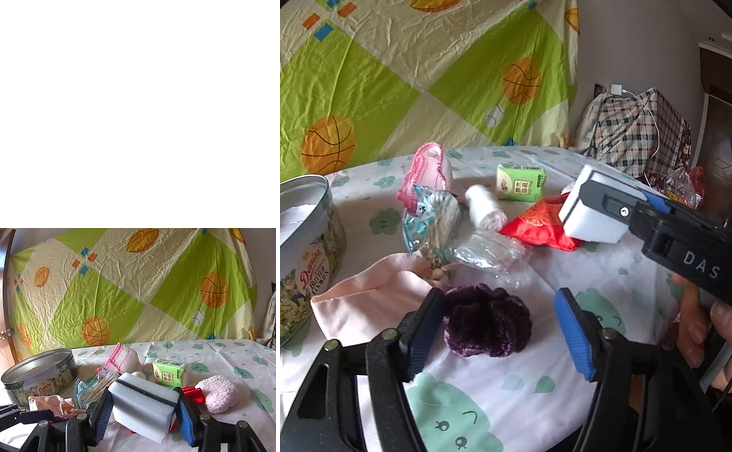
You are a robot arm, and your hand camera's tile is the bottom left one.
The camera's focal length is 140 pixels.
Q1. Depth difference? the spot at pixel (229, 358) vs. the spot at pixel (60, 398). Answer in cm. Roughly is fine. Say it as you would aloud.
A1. fourteen centimetres

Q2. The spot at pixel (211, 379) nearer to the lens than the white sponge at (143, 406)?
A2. nope

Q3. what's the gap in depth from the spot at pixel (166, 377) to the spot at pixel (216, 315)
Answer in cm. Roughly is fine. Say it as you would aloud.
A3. twenty-six centimetres

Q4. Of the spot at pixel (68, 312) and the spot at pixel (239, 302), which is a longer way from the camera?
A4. the spot at pixel (68, 312)

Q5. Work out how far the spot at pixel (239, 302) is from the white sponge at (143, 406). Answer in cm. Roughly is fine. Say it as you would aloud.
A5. sixty-one centimetres

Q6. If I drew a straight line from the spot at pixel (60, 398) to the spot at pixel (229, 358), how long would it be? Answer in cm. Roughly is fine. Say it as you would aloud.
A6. forty-three centimetres

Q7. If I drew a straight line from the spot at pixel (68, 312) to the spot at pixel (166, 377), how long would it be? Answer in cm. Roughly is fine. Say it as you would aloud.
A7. fifty-seven centimetres

